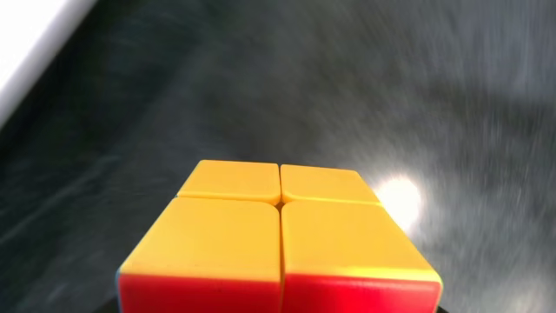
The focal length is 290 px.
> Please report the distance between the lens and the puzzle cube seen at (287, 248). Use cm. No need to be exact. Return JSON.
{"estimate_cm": 6}
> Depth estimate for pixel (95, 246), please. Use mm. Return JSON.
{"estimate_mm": 231}
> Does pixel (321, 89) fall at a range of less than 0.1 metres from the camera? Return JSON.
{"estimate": false}
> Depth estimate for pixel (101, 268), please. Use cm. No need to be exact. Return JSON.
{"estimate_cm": 23}
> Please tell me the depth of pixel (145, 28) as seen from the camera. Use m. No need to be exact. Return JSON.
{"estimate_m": 0.23}
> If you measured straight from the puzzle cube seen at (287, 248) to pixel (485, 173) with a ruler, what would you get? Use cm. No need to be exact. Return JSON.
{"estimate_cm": 22}
